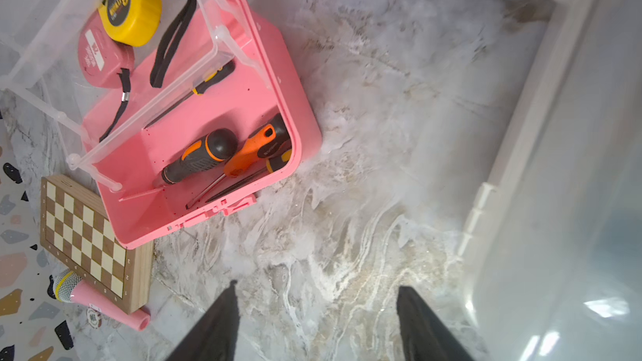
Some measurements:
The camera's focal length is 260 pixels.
What's the left-right, up-down, front-back correction to get the jaws on the yellow tape?
Left: 158 mm, up: 92 mm, forward: 179 mm.
